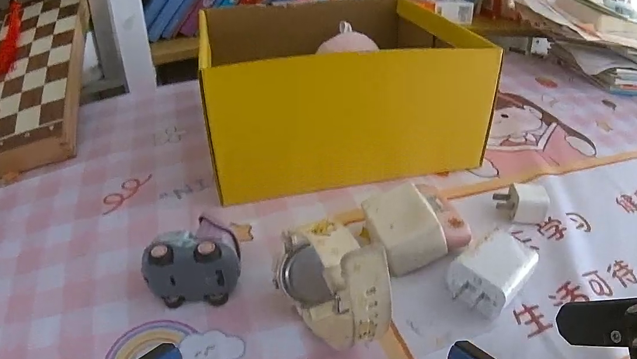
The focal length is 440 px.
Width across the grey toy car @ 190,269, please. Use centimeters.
Close to 6.4 cm.

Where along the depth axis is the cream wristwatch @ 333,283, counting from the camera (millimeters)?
I'd estimate 202 mm.

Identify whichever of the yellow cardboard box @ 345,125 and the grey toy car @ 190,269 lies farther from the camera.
The more distant is the yellow cardboard box.

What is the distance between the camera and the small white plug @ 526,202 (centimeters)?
About 31.5 cm from the camera.

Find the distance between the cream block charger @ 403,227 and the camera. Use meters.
The camera is 0.281 m from the cream block charger @ 403,227.

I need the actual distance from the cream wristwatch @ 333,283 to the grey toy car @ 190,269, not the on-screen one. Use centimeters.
Looks like 9.9 cm.

